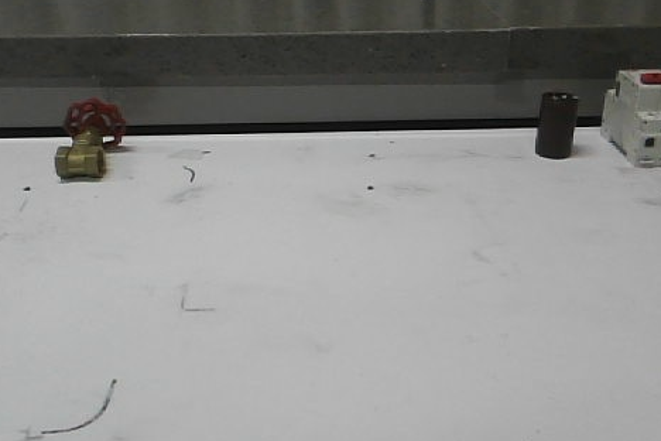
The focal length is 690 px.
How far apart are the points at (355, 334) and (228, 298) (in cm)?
8.2
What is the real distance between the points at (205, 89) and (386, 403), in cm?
40.0
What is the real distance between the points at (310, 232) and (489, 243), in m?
0.12
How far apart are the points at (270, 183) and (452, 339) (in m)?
0.24
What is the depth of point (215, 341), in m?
0.38
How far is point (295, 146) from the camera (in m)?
0.63
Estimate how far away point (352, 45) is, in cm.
62.2
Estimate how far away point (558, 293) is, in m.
0.42
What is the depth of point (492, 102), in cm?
65.9
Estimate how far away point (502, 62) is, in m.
0.62
